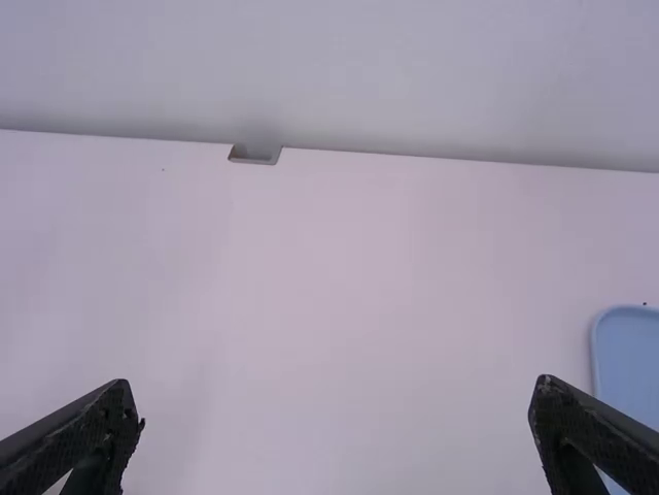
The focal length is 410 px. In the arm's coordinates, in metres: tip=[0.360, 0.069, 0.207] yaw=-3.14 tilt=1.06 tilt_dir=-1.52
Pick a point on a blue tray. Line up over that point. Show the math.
Blue tray: pixel (631, 356)
Spot straight below the gripper: (367, 488)
Error right in the image: about 0.220 m
Error up in the image: about 0.091 m
Image right, in the arm's axes = (cos(yaw), sin(yaw)) = (cos(-3.14), sin(-3.14)) = (-1.000, -0.002)
Image up, in the arm's axes = (-sin(yaw), cos(yaw)) = (0.002, -1.000)
Move = error right * image right + error up * image up = 0.220 * (-1.000, -0.002) + 0.091 * (0.002, -1.000) = (-0.220, -0.091) m
Target = tip + move = (0.360, 0.069) + (-0.220, -0.091) = (0.140, -0.022) m
Length of the move = sqrt((-0.220)^2 + (-0.091)^2) = 0.238 m
Lined up already (within 0.02 m)? 0.238 >= 0.02, so no
